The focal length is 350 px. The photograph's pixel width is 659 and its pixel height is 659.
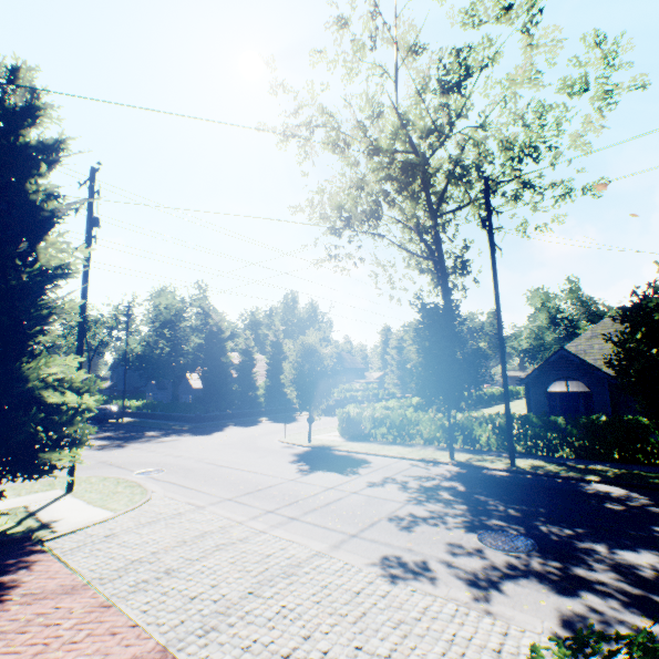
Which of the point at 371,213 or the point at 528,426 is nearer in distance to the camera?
the point at 528,426

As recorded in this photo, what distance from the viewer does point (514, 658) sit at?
4410 millimetres

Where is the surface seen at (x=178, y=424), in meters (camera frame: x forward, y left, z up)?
(30.94, 13.32, -8.43)

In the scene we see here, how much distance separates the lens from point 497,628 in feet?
16.3

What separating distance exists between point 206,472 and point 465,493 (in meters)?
9.75

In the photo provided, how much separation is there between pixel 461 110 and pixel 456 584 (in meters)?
19.6

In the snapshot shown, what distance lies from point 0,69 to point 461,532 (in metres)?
16.5

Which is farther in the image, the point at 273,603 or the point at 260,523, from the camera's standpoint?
the point at 260,523

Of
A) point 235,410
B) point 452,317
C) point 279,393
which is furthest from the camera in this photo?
point 279,393

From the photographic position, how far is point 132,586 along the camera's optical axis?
242 inches

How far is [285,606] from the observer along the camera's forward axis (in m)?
5.45

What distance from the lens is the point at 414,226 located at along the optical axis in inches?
1042

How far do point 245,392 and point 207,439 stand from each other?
1524 cm

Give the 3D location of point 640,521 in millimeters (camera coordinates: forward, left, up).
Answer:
(8622, -7473, -4617)

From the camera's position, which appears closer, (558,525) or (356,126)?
(558,525)

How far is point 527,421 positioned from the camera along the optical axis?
16.0 metres

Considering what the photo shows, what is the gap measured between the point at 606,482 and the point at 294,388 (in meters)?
14.4

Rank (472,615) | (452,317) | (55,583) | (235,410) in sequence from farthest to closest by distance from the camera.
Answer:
(235,410) → (452,317) → (55,583) → (472,615)

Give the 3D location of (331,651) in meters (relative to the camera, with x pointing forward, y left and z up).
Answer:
(4.53, -0.02, -4.16)

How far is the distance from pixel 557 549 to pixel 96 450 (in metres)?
21.8

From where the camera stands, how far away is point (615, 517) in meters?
8.85

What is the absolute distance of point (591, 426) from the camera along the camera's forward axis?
48.0 feet

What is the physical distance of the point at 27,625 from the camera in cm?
493
